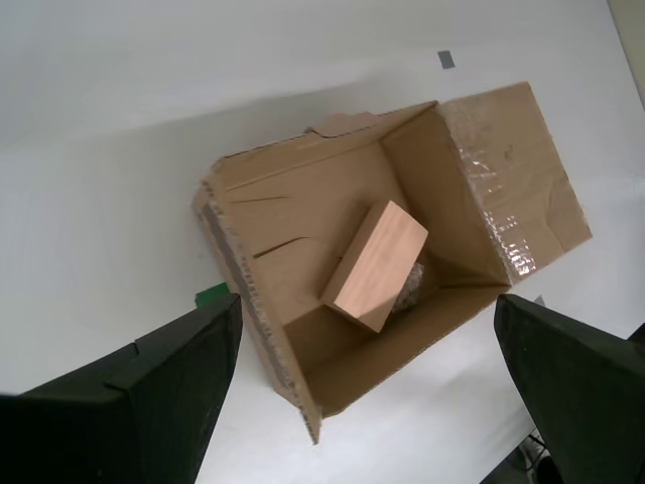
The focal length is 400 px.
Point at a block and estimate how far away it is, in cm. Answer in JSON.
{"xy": [364, 287], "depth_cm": 38.7}
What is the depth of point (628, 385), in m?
0.064
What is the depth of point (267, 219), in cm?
39.4
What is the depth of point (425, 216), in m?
0.454
